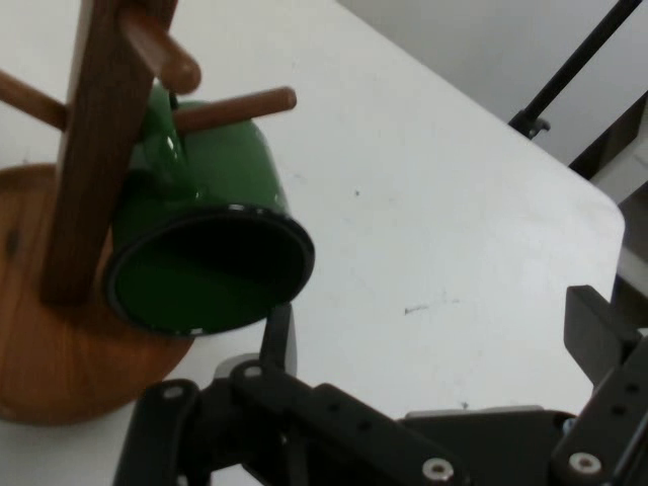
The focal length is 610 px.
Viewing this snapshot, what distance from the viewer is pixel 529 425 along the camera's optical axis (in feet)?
0.36

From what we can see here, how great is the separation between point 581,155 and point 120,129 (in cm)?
106.3

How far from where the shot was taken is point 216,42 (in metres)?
0.50

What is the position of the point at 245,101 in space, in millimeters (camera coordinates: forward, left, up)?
(242, 31, 55)

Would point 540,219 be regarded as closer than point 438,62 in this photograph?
Yes

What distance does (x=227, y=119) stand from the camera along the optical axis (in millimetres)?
243

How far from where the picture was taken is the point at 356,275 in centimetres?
42.1

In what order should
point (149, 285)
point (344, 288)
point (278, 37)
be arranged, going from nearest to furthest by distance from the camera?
point (149, 285) → point (344, 288) → point (278, 37)

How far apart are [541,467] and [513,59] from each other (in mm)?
1008

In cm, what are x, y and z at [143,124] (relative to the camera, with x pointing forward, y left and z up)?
(23.7, 7.0, 4.6)

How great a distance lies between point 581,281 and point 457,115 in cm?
19.2

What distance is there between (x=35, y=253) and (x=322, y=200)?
20.0 centimetres

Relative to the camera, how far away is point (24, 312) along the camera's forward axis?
0.30 meters

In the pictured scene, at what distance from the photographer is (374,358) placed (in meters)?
0.39

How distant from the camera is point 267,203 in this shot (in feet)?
0.85

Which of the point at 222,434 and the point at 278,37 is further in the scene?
the point at 278,37

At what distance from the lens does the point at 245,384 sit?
0.13m

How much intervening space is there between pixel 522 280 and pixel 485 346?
8.6 cm

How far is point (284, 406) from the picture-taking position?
121mm

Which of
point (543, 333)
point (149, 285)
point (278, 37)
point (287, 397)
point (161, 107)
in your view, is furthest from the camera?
point (278, 37)

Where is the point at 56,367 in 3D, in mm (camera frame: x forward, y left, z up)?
(296, 128, -60)

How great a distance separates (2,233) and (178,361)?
0.375 feet

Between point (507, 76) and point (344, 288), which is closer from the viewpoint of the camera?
point (344, 288)
